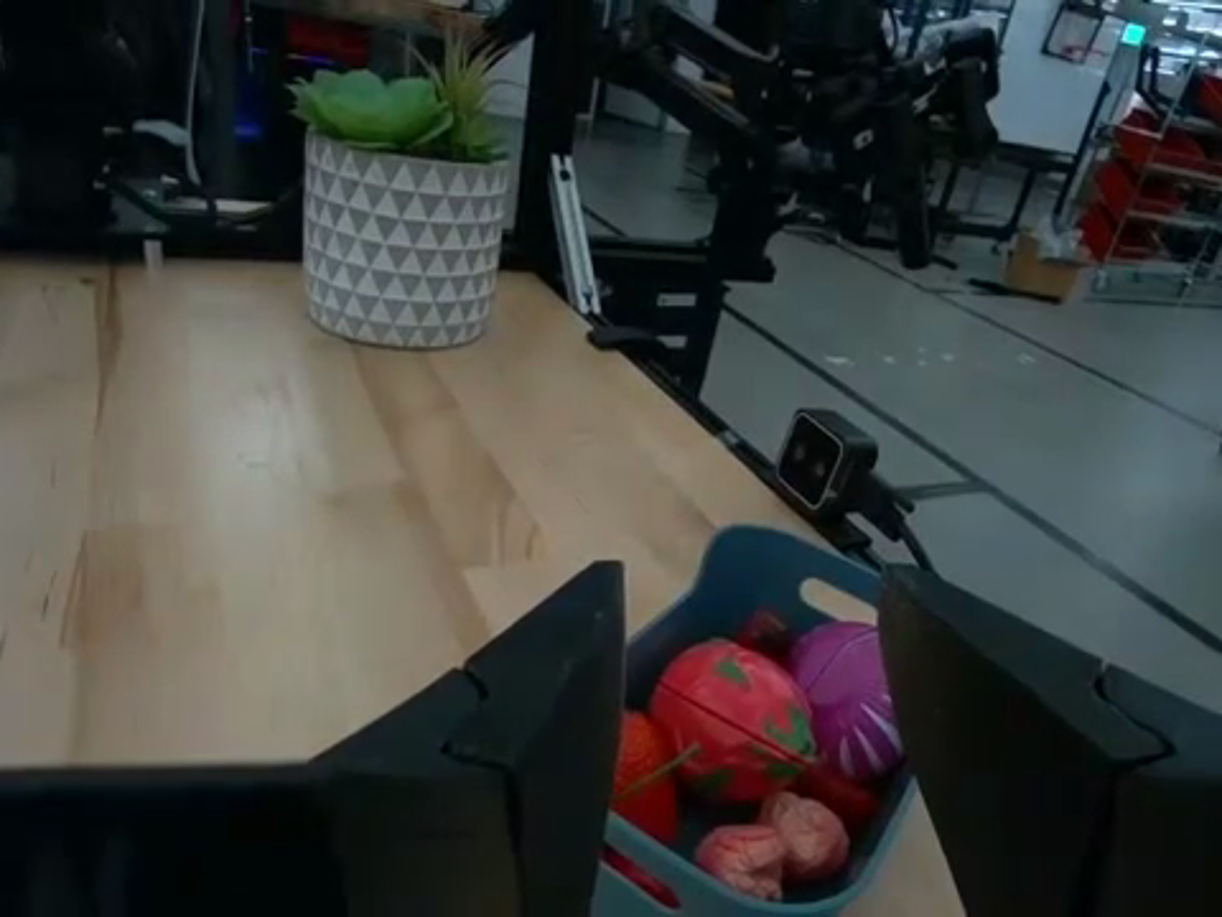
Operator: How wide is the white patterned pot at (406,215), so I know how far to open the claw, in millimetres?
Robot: approx. 125 mm
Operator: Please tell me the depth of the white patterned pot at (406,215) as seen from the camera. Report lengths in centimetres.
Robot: approx. 51.1 cm
